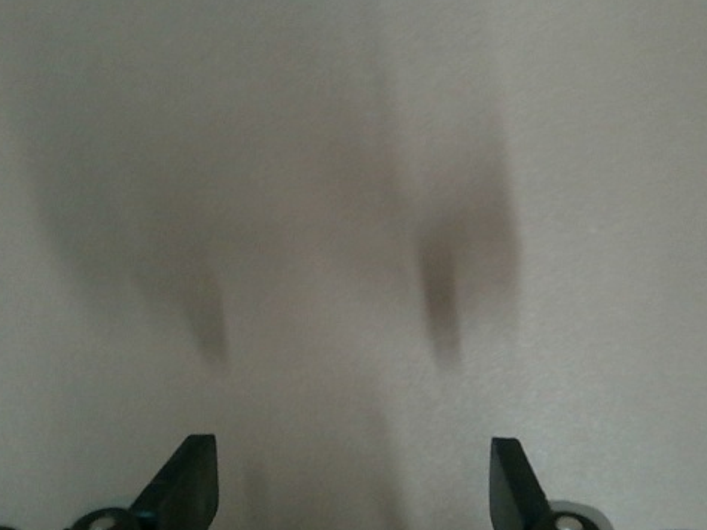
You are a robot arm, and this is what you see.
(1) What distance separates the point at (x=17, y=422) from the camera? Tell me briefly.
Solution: 21.1 centimetres from the camera.
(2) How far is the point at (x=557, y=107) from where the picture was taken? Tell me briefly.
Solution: Roughly 17.2 centimetres.
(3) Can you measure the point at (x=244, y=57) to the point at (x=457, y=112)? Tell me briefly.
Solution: 6.7 centimetres
